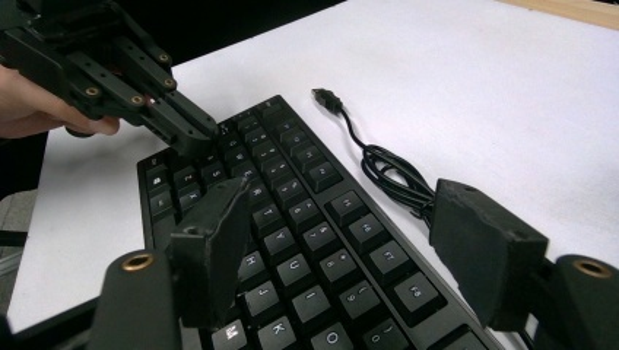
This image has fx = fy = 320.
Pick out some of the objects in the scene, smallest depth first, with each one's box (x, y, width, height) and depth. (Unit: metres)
1. black keyboard: [137, 96, 364, 254], 0.150 m
2. black USB cable: [312, 89, 123, 139], 0.215 m

